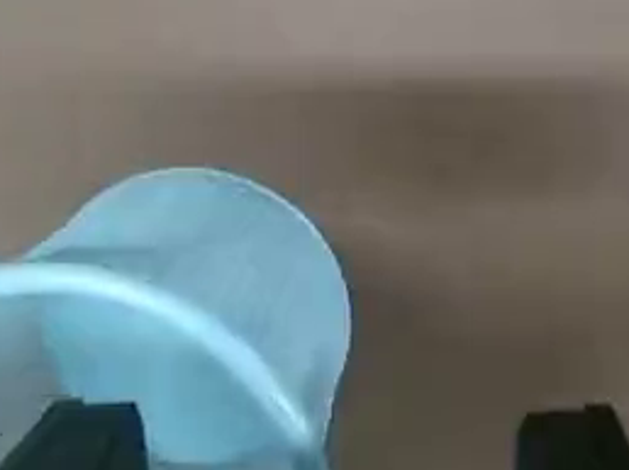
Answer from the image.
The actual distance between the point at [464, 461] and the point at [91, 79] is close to 141 mm.
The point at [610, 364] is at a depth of 248 mm.
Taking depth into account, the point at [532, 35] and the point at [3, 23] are 133 mm apart.
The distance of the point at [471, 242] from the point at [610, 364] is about 50 mm.
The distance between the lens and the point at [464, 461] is 259 mm.
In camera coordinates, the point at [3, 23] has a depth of 241 mm.
